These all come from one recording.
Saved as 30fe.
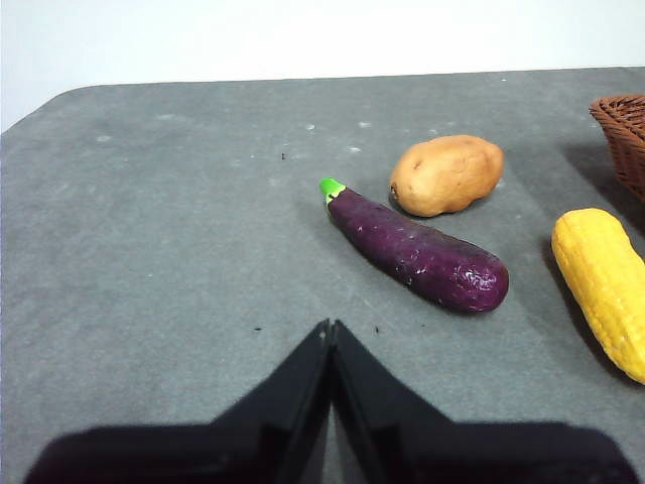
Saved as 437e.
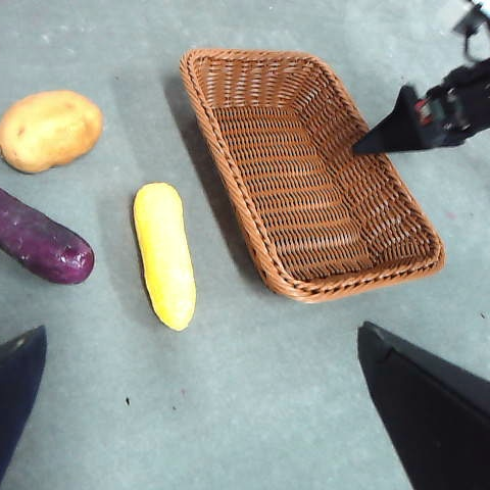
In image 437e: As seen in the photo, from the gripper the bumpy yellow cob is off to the left.
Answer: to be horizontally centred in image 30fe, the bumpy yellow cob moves left.
